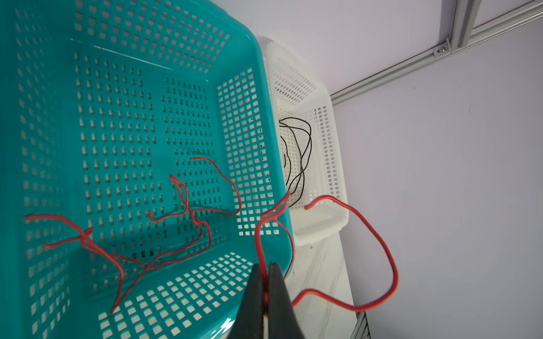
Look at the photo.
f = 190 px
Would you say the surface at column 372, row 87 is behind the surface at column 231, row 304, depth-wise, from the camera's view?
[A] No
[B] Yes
[B] Yes
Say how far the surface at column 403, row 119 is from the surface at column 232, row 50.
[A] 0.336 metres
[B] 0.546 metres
[B] 0.546 metres
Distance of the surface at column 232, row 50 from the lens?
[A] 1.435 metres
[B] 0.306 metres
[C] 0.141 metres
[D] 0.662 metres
[B] 0.306 metres
